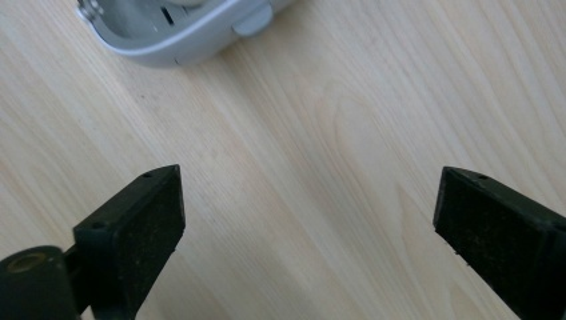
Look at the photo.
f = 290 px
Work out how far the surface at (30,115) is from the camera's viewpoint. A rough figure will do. Approx. 19 cm.
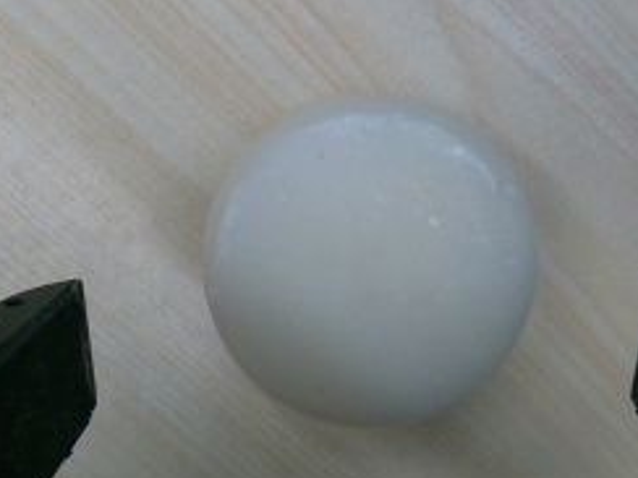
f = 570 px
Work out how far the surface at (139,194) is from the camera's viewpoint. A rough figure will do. Approx. 14 cm.
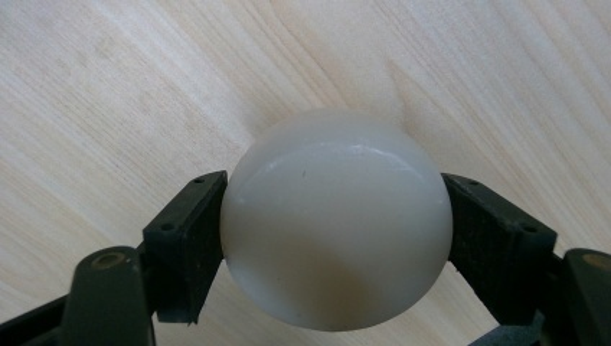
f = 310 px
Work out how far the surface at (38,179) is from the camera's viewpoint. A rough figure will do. Approx. 14 cm.
